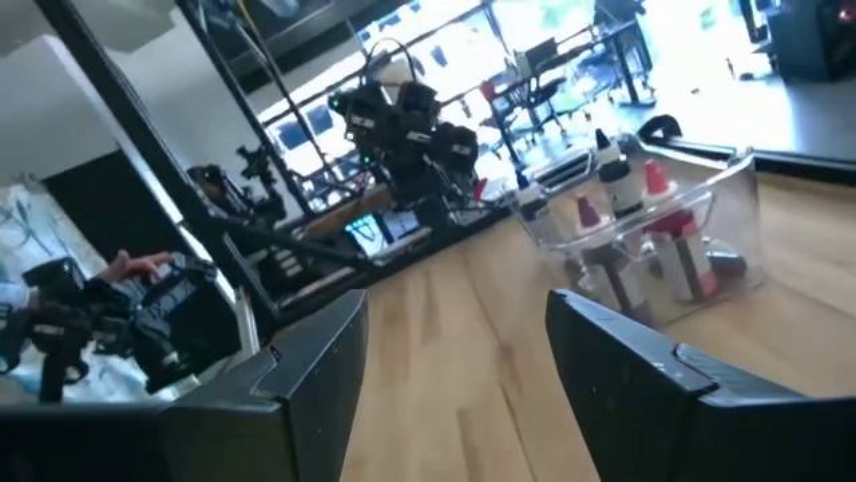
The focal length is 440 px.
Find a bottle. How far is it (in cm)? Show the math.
Position in the image: (622, 188)
Edge pixels: (600, 177), (629, 165)
Span in pixels = √((629 - 600)² + (177 - 165)²) = 31 px
Actual span ≈ 3.4 cm
Depth = focal length × actual span / span in pixels = 440 × 3.4 / 31 = 48.3 cm
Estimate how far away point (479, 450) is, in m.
0.33
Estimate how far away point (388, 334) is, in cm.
57.1
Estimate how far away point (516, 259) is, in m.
0.59
